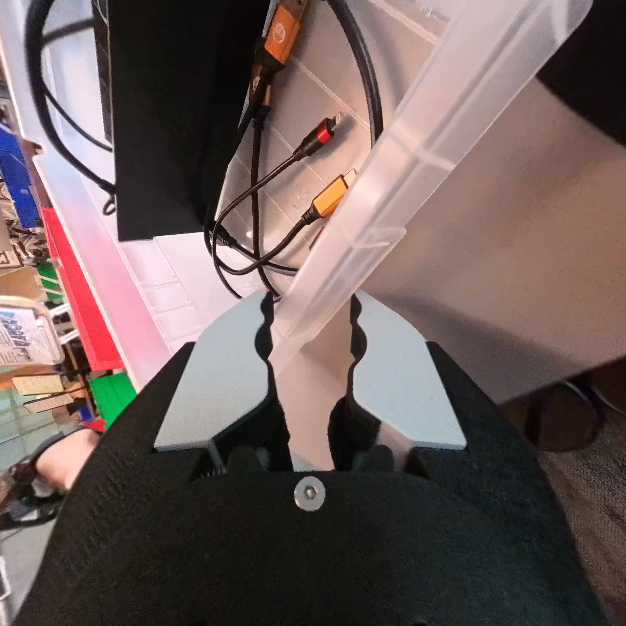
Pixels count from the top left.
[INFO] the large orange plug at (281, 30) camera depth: 12.8 centimeters
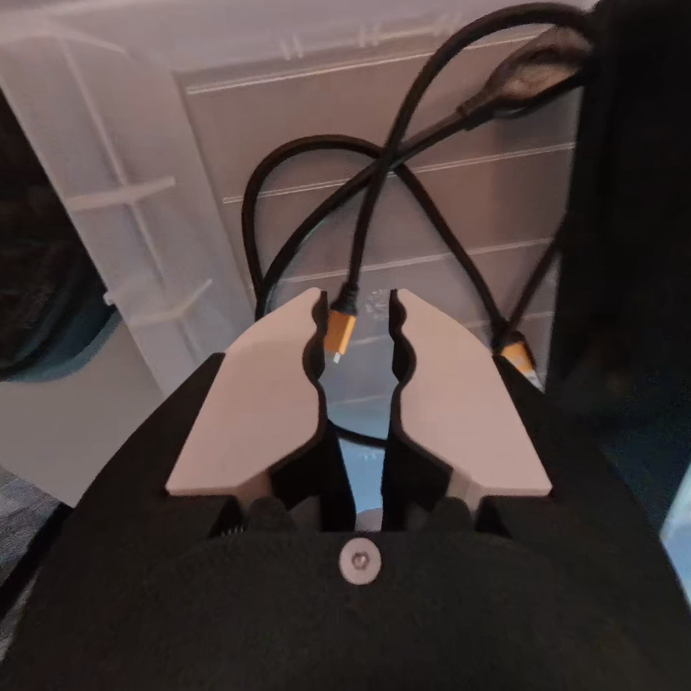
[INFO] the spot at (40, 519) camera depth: 135.3 centimeters
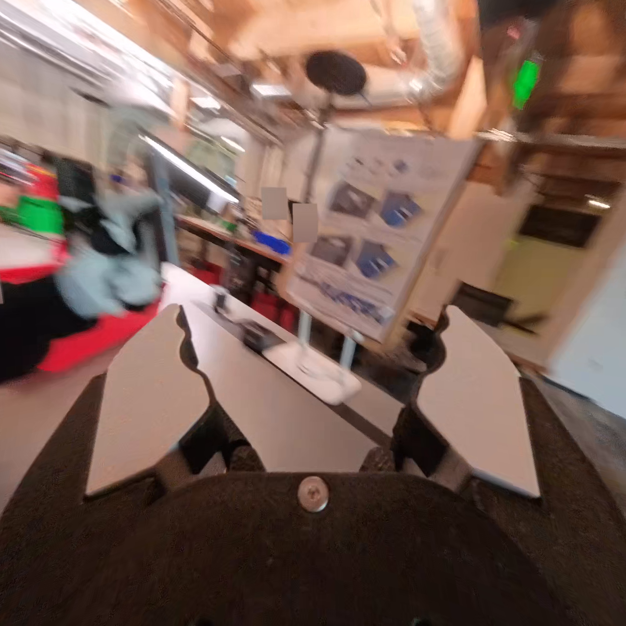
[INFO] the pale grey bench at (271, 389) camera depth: 55.9 centimeters
